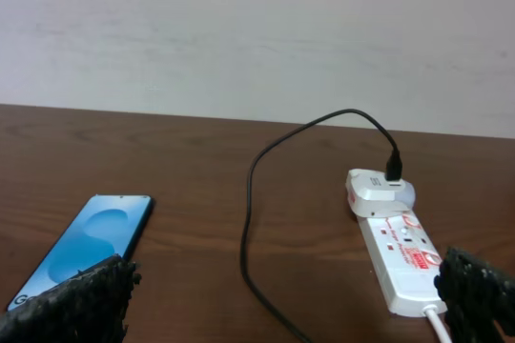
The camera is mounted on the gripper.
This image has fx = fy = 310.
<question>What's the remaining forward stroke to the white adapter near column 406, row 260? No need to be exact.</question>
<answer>6 inches</answer>
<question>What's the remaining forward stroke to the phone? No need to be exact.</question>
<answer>7 inches</answer>
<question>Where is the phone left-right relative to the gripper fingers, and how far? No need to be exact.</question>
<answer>7 inches to the left</answer>
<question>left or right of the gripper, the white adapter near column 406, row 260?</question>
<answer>Right</answer>
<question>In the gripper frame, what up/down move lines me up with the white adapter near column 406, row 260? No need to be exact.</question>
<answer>5 inches down</answer>
